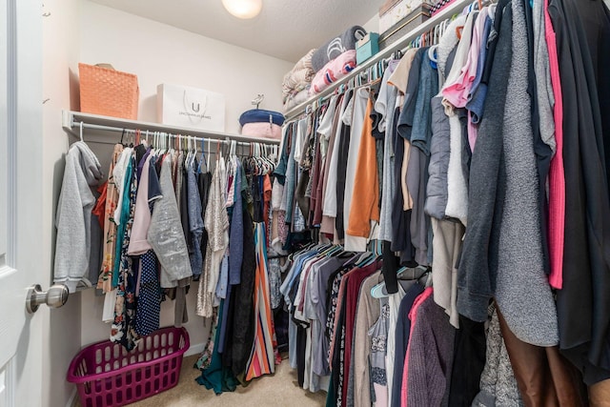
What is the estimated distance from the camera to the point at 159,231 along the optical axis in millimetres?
1413

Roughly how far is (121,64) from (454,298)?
242 centimetres

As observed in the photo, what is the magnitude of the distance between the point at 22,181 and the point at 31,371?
40 cm

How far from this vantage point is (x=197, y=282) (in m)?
1.97

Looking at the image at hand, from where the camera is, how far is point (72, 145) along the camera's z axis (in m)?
1.39

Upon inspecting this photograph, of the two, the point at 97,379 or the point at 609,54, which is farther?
the point at 97,379

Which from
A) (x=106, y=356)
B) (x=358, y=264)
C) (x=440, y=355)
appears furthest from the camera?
(x=106, y=356)

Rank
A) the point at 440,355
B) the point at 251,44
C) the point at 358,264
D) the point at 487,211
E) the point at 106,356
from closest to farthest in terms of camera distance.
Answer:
the point at 487,211 → the point at 440,355 → the point at 358,264 → the point at 106,356 → the point at 251,44

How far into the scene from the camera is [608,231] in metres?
0.52

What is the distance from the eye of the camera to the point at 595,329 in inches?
20.0

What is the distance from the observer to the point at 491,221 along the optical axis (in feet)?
1.94

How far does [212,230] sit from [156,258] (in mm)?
347

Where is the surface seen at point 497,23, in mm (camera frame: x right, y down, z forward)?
(505, -473, 660)

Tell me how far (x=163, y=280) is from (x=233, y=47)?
1.97m

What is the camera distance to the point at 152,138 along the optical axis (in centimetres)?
175

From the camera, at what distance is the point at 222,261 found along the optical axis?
1678 mm

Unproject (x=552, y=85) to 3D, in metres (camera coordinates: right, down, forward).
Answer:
(0.57, -0.27, 0.57)

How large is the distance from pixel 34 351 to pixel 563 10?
1.41 meters

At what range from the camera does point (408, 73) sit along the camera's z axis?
0.90 metres

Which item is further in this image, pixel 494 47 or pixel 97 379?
pixel 97 379

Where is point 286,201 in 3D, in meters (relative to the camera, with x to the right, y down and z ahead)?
(-0.12, -0.01, 1.61)

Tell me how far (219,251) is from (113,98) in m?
1.12

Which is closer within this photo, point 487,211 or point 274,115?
point 487,211
